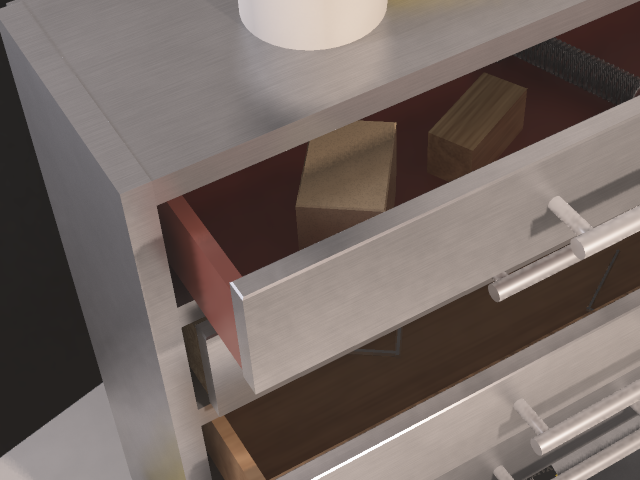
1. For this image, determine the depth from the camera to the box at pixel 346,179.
About 56.7 cm
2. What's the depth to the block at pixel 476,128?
About 61.7 cm
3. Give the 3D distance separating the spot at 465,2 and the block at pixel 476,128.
About 6.5 cm
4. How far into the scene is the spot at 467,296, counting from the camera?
About 80.3 cm
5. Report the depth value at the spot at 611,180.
About 58.6 cm
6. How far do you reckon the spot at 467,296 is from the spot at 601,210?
About 21.4 cm
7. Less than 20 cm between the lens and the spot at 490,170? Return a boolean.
False
